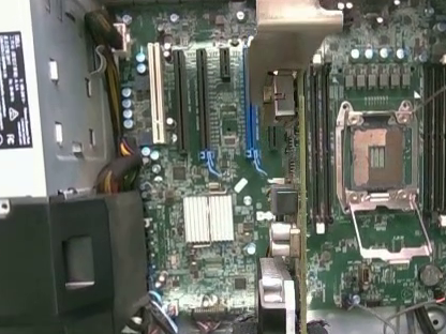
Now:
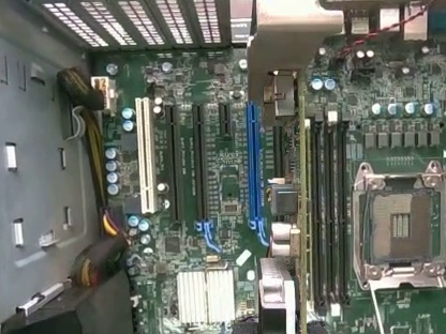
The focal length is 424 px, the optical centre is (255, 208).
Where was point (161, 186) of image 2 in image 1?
[169, 121]
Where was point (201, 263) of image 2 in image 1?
[203, 190]
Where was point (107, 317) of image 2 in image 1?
[126, 219]
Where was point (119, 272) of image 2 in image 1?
[134, 190]
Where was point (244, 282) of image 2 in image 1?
[242, 206]
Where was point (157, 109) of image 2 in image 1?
[166, 53]
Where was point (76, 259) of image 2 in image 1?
[99, 173]
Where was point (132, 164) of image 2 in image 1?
[144, 103]
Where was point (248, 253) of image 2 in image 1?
[244, 181]
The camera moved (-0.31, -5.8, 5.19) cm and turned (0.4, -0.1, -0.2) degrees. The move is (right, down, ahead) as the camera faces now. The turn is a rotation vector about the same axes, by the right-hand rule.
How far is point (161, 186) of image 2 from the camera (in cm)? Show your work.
Same point in image 1: (169, 121)
Lens distortion: small
Without the rotation = (169, 121) rotated by (-0.4, 0.1, 0.2) degrees = (170, 124)
Disparity in y = 124 − 186 = -62 px
Pixels from centre = 124 − 208 = -84 px
Depth = (focal length × move down − pixels from centre × move ahead) / disparity = (424 × (-5.8) − (-84) × 5.19) / (-62) = (-2459.2 − (-435.96)) / (-62) = -2023.24 / (-62) = 32.6 cm
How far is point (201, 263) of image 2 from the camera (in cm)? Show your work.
Same point in image 1: (203, 190)
Lens distortion: small
Without the rotation = (203, 190) rotated by (-0.4, 0.1, 0.2) degrees = (204, 193)
Disparity in y = 193 − 263 = -70 px
Pixels from centre = 193 − 208 = -15 px
Depth = (focal length × move down − pixels from centre × move ahead) / disparity = (424 × (-5.8) − (-15) × 5.19) / (-70) = (-2459.2 − (-77.85)) / (-70) = -2381.35 / (-70) = 34.0 cm
